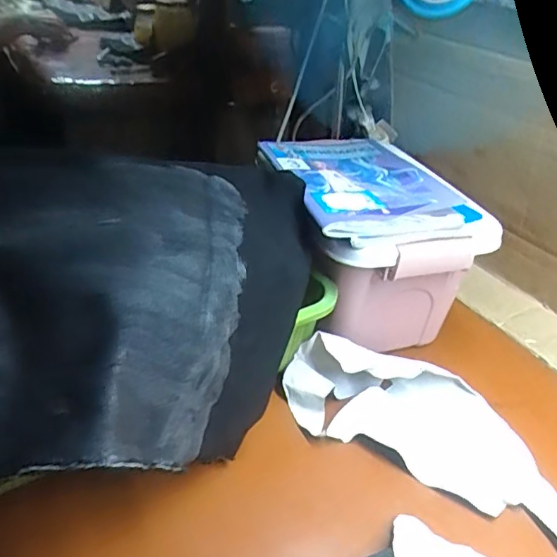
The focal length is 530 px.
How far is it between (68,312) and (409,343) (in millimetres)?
392

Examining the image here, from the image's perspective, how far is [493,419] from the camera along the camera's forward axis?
20.82 inches

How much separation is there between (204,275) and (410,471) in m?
0.259

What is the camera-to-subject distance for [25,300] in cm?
35.5

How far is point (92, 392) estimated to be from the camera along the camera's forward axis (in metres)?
0.323

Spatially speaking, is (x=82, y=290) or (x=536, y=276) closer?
(x=82, y=290)

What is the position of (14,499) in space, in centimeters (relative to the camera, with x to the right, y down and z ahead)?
(-20.8, 17.4, 41.6)

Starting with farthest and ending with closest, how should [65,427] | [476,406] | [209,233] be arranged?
[476,406], [209,233], [65,427]

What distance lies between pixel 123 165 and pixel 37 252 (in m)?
0.121

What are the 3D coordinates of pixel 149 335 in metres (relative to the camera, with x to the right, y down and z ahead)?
(-0.086, 0.038, 0.354)

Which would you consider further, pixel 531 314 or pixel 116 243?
pixel 531 314

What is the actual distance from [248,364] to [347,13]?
0.415m

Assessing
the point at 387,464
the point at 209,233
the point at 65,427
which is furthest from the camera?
the point at 387,464

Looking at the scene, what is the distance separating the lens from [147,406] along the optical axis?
348mm

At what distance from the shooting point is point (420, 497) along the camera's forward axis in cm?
45.7

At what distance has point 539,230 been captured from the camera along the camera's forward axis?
0.639m

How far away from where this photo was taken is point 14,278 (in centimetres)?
36.1

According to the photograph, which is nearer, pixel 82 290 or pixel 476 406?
pixel 82 290

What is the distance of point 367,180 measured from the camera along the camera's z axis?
546 millimetres

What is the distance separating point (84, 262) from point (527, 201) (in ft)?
1.685

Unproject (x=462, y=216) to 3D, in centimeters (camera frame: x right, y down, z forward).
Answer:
(17.7, -6.0, 50.8)

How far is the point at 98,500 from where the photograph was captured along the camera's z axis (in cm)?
42.7

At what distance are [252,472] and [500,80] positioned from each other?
0.532m
